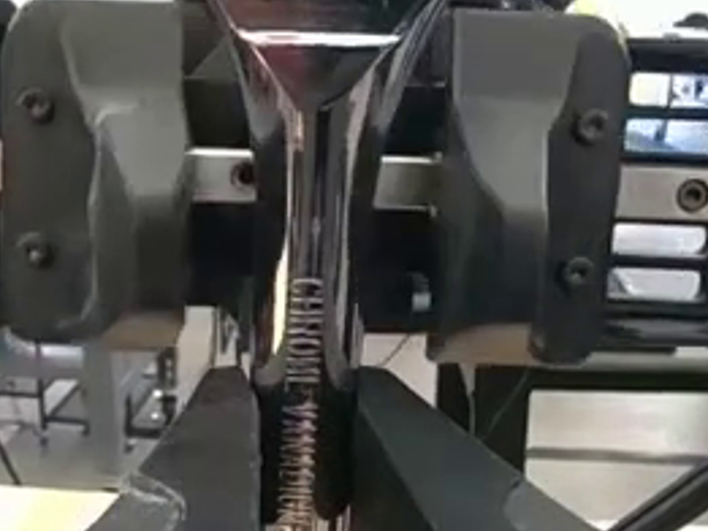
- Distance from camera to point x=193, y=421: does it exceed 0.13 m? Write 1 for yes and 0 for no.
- 0
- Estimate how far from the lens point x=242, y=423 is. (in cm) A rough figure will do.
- ~8 cm
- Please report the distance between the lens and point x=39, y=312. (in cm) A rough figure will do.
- ~15 cm
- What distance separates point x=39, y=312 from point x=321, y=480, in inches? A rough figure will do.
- ~3 in
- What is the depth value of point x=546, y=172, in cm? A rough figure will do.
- ~14 cm
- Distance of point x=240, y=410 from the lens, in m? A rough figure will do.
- ~0.09 m
